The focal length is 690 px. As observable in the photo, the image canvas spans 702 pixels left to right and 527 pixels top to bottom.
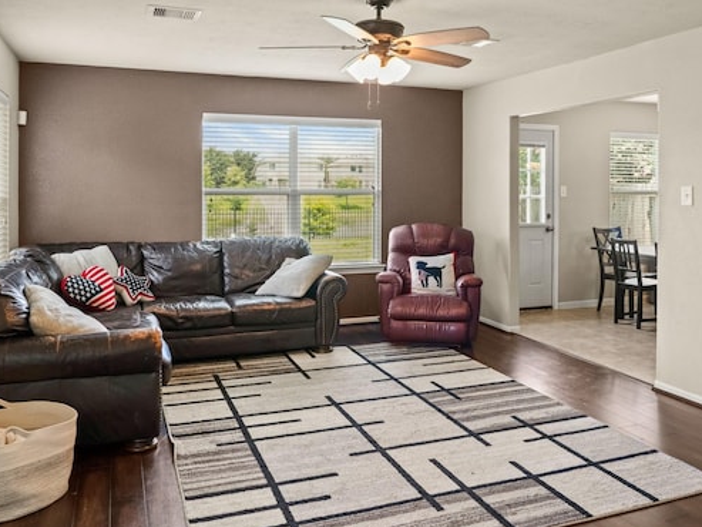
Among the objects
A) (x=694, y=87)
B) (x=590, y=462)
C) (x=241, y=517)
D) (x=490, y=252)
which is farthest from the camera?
(x=490, y=252)

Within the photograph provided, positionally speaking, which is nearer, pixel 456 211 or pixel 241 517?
pixel 241 517

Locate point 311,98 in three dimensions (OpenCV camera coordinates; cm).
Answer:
(-38, -156, 659)

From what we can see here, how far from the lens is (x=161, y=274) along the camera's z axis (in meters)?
5.81

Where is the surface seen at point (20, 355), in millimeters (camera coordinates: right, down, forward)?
(-1554, 432, 3306)

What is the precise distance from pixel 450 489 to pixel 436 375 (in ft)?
6.18

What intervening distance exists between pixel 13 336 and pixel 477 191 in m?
4.76

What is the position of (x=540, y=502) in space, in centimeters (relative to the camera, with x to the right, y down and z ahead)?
(80, 100, 291)

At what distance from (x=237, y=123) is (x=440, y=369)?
3.03 meters

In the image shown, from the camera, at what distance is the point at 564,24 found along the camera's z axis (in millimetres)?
4296

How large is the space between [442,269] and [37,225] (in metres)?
3.46

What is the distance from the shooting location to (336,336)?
236 inches

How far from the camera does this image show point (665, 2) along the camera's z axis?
3734 millimetres

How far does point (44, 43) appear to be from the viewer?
502 cm

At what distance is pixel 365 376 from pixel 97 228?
2.78m

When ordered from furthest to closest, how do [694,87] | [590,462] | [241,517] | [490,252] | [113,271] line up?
[490,252], [113,271], [694,87], [590,462], [241,517]

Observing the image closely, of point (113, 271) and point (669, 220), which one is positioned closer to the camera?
point (669, 220)

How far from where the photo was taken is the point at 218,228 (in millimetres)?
6477

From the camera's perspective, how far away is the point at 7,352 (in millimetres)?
3298

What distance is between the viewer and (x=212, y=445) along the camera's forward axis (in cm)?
361

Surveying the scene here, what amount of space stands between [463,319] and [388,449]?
2282 mm

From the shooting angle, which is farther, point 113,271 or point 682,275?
point 113,271

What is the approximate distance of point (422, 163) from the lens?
7.07 m
